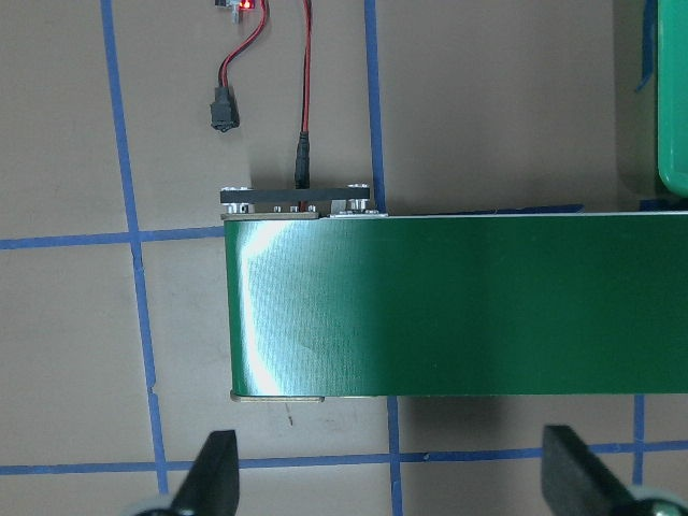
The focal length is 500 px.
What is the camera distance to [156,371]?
1.641 ft

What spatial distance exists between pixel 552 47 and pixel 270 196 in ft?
0.929

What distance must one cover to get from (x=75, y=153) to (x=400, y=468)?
442 millimetres

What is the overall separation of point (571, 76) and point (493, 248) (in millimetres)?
183

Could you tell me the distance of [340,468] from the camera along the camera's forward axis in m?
0.506

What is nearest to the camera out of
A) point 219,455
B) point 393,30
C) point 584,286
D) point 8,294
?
point 219,455

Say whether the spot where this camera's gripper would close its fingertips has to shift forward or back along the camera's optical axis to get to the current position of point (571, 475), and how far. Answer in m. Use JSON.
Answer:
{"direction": "back", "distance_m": 0.036}

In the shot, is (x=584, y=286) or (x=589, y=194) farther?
(x=589, y=194)

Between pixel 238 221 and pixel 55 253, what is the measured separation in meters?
0.216

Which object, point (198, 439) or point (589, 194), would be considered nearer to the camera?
point (589, 194)

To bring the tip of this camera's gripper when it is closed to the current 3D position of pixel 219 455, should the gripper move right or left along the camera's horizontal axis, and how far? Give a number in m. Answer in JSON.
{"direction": "left", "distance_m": 0.045}

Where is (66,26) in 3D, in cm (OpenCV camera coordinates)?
(-25.9, -21.6, 45.7)

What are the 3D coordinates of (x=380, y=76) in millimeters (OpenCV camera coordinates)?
(30, -166, 453)

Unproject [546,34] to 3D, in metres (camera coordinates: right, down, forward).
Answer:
(0.177, -0.200, 0.442)

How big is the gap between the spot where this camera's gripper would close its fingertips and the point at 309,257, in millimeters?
255

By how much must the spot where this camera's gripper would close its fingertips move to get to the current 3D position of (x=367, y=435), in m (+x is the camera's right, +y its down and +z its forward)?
(0.008, 0.119, 0.340)

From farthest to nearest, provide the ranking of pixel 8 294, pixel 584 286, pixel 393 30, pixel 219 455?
pixel 8 294 → pixel 393 30 → pixel 584 286 → pixel 219 455

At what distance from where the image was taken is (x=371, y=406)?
496mm

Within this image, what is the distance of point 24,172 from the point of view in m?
0.478

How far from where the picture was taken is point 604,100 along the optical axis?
0.448 m

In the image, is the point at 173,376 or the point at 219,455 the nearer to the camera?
the point at 219,455

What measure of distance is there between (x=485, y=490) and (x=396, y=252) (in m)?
0.279

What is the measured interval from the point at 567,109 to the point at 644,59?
0.256 ft

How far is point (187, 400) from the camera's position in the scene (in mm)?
503

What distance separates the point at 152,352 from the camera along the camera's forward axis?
0.498 metres

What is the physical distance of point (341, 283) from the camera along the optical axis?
1.330 feet

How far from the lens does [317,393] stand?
41.5 cm
